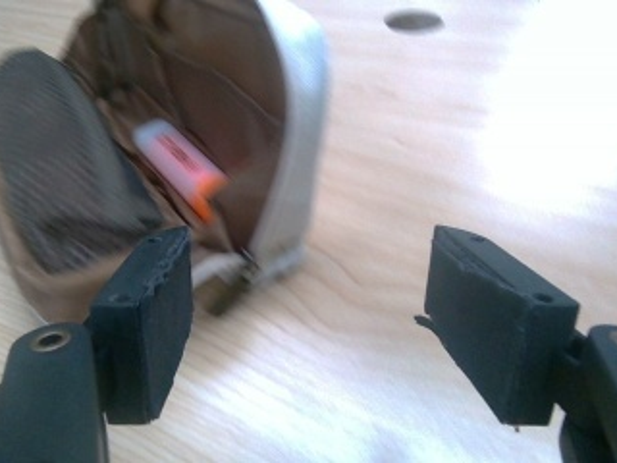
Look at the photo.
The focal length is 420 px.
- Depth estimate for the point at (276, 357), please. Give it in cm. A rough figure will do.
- 16 centimeters.
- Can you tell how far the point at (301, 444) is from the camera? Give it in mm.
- 142 millimeters.
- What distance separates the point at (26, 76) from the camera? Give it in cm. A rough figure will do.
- 23 centimeters.
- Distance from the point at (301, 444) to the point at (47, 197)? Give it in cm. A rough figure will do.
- 15 centimeters.
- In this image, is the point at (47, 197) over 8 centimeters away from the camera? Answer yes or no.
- Yes.
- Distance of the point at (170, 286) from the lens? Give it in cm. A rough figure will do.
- 8 centimeters.
